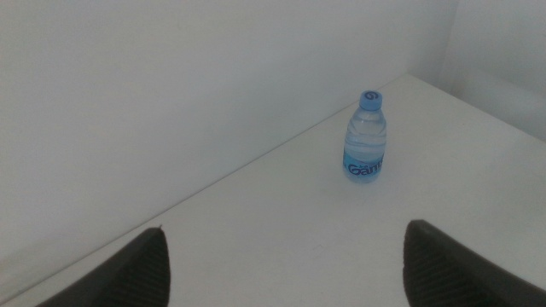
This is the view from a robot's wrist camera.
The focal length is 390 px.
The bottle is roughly 5.9 cm across.
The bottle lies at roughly 57.7 cm from the camera.
